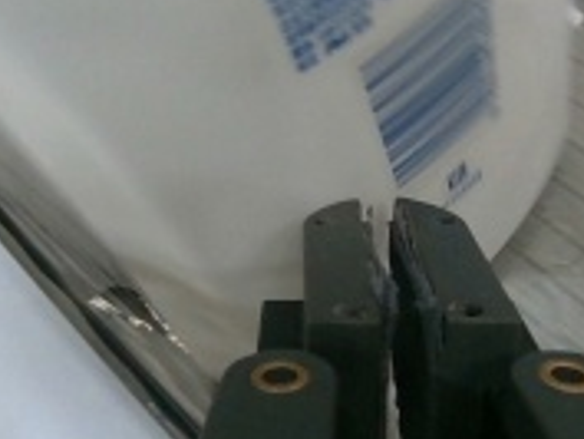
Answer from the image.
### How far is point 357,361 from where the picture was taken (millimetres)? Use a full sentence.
Along the camera's viewing axis, point 357,361 is 78 mm out.

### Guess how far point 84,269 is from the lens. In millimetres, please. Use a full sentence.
From the lens, point 84,269 is about 183 mm away.

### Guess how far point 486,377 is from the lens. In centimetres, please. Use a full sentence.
The distance from the camera to point 486,377 is 8 cm.

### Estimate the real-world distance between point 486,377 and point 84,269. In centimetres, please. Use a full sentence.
Between point 486,377 and point 84,269, the distance is 13 cm.

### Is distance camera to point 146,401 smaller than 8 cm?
No

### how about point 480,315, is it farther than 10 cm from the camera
No

